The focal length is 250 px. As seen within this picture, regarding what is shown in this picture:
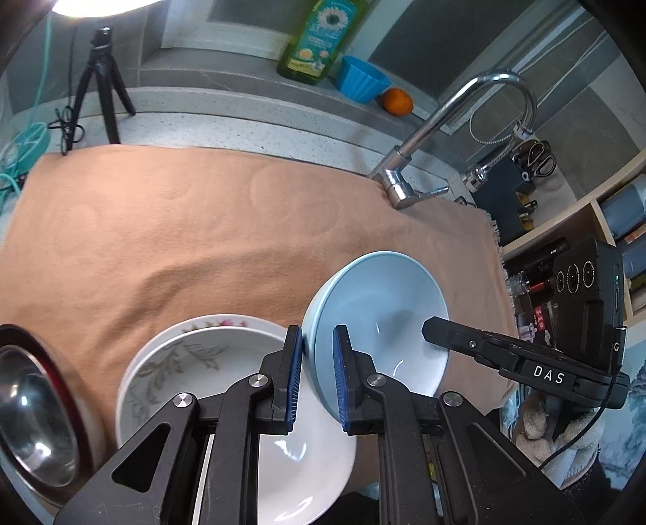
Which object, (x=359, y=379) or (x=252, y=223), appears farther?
(x=252, y=223)

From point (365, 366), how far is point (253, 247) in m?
0.193

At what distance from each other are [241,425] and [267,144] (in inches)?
16.06

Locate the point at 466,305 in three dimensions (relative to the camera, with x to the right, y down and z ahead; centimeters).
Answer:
(26.5, 6.7, 38.5)

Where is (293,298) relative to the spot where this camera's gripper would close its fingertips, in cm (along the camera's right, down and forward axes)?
(-2.5, -0.4, 11.7)

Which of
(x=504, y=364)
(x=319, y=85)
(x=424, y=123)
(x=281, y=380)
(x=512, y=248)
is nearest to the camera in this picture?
(x=281, y=380)

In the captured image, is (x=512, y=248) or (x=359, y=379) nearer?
(x=359, y=379)

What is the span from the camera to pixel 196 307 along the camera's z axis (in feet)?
0.669

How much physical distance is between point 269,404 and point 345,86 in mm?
508

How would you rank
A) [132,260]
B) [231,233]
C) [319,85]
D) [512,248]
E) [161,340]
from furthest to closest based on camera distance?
1. [512,248]
2. [319,85]
3. [231,233]
4. [132,260]
5. [161,340]

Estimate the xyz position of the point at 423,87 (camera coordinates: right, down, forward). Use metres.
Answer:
(0.286, -0.496, 0.503)

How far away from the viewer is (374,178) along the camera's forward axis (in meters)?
0.395

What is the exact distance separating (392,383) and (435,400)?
0.018 metres

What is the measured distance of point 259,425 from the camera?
0.066m

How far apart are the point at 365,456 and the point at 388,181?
38.6 cm

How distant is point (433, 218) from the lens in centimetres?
42.4

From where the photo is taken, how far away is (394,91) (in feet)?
1.357

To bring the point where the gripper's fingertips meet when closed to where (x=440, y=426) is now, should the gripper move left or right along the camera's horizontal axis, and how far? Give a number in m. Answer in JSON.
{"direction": "right", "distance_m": 0.039}

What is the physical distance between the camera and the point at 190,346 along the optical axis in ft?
0.501

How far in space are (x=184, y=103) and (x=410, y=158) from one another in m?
0.392

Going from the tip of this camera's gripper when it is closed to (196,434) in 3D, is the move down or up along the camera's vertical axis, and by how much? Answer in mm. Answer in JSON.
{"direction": "down", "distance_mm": 19}

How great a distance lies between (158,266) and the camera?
0.198 meters

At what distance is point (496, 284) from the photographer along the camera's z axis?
0.463 metres

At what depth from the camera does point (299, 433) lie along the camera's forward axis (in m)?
0.186

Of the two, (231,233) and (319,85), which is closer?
(231,233)

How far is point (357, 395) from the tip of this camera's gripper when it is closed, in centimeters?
6.0

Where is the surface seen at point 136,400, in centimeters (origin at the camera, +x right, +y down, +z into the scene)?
(-12.6, 9.2, 11.8)
